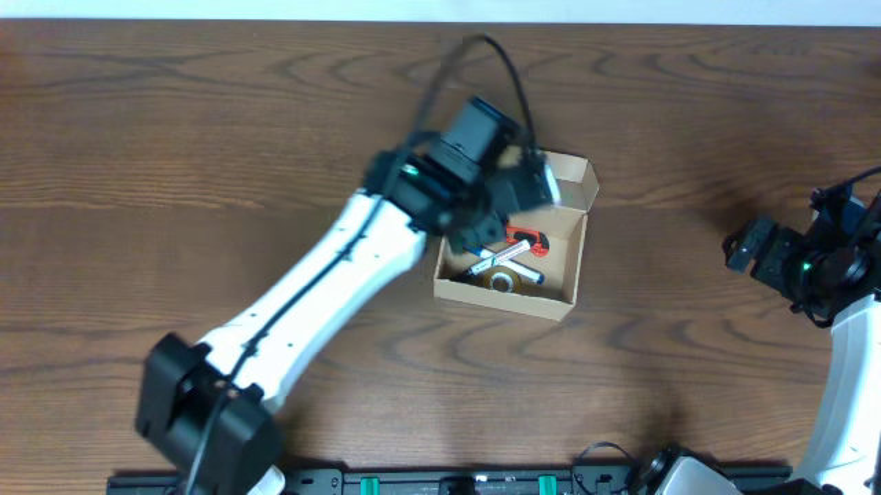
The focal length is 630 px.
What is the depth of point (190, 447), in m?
0.444
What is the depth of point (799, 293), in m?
0.657
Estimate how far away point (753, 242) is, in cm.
69.5
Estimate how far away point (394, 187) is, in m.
0.500
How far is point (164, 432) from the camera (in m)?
0.439
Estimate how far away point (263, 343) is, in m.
0.427
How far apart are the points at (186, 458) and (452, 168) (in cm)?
31.1
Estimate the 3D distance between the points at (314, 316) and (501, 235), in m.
0.277
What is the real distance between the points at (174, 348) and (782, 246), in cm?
60.6
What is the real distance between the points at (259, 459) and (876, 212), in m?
0.583
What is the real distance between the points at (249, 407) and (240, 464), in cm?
4.2
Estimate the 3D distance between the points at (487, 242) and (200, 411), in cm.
33.5
